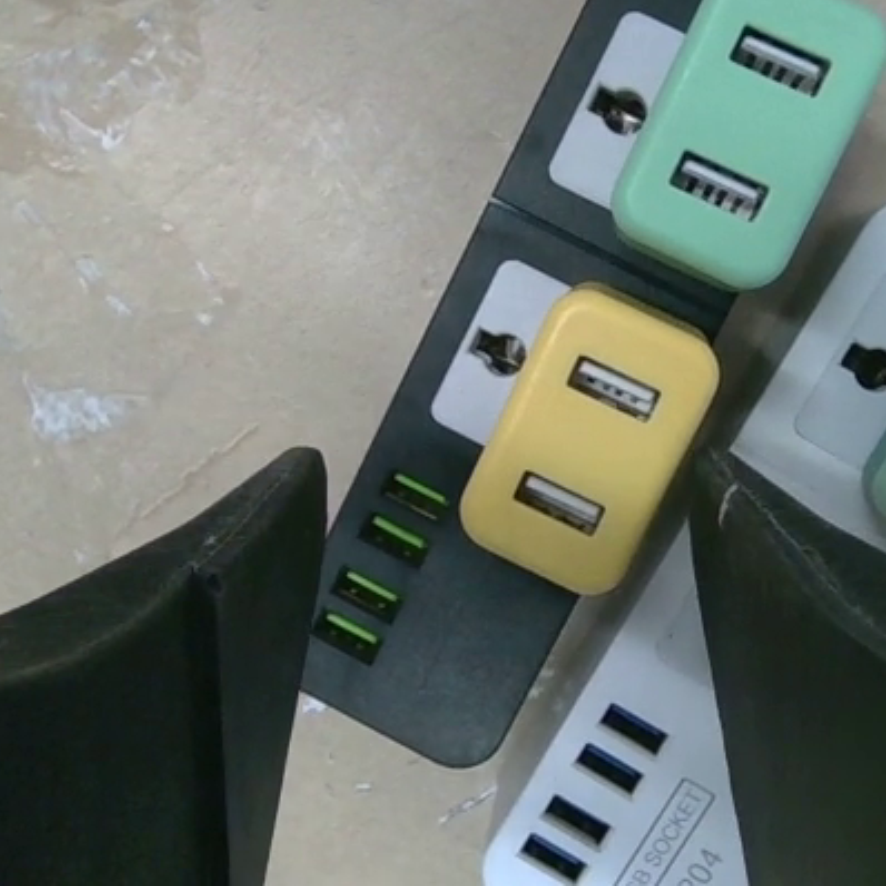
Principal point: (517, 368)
[request] Camera-frame coordinates of the yellow square plastic USB plug (x right, y down, z forward), in centimetres?
[reply] (1.4, 0.1, 13.6)
[request] What is the position of the black power strip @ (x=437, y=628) expressed in the camera frame? Axes: x right, y down, z forward. Answer in centimetres.
[reply] (-1.5, 5.0, 18.6)
